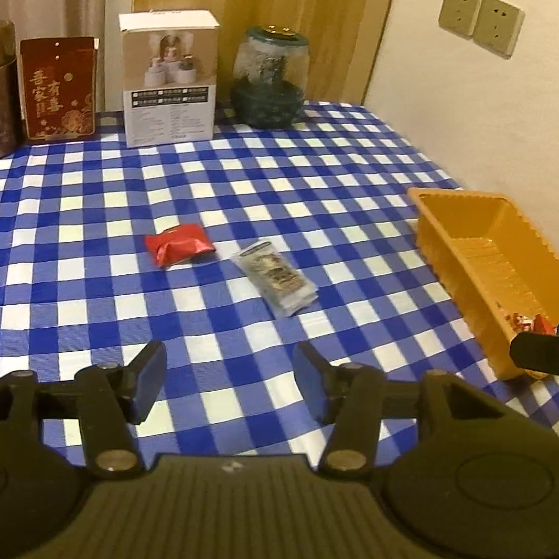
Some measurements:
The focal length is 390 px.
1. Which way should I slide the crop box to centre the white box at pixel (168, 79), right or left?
left
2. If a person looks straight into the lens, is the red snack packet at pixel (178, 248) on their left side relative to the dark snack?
no
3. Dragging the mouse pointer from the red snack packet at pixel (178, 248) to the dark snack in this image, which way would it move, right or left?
right
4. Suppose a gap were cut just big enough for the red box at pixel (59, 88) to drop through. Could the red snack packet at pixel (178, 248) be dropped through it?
yes
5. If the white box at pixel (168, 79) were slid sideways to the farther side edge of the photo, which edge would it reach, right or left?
right
